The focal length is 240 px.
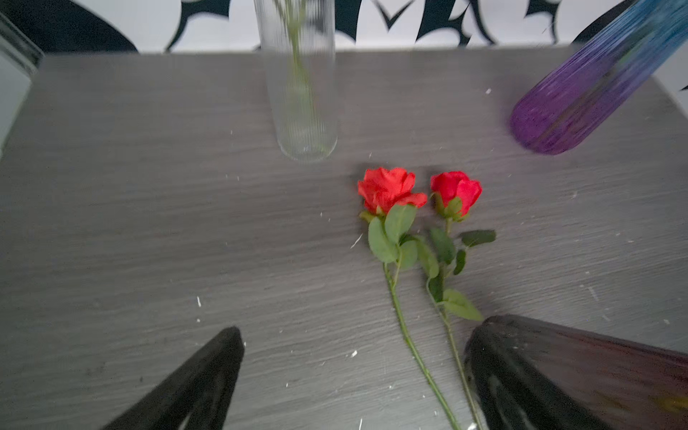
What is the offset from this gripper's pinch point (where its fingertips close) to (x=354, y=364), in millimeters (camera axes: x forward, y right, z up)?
(164, 3, -109)

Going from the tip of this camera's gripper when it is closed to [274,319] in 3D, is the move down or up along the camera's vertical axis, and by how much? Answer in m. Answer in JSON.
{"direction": "down", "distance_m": 0.067}

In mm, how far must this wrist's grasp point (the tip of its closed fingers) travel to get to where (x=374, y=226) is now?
200

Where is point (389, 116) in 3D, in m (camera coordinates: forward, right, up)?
(0.395, 0.060, 0.137)

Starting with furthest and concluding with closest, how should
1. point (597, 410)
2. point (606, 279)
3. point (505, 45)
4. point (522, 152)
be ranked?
point (505, 45) → point (522, 152) → point (606, 279) → point (597, 410)

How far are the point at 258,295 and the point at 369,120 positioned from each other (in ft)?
0.93

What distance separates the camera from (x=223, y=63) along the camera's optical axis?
15.87 inches

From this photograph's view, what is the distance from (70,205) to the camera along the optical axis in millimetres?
290

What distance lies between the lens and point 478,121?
410mm

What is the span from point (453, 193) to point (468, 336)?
159mm

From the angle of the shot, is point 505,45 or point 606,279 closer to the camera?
point 606,279

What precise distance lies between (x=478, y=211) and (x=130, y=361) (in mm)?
438

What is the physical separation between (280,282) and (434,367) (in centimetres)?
19.4

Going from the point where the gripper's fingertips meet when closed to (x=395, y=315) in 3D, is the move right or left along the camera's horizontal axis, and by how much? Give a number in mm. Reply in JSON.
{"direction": "right", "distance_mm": 50}

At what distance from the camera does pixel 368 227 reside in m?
0.29

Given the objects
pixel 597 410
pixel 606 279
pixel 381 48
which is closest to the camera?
pixel 597 410

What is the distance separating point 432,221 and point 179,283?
318 millimetres

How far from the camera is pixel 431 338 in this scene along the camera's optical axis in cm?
27.5

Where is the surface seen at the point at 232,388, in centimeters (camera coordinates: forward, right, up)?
(9.2, -4.6, -6.6)

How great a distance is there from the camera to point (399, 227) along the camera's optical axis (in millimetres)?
289

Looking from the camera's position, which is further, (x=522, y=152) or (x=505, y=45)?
(x=505, y=45)

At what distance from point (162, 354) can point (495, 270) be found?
1.283 ft

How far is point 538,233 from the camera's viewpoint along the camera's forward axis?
341 mm

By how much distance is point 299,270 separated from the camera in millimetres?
288

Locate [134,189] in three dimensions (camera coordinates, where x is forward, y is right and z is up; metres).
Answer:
(0.305, -0.278, 0.019)

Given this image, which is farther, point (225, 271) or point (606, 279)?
point (606, 279)

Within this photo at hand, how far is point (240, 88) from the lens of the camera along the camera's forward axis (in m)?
0.39
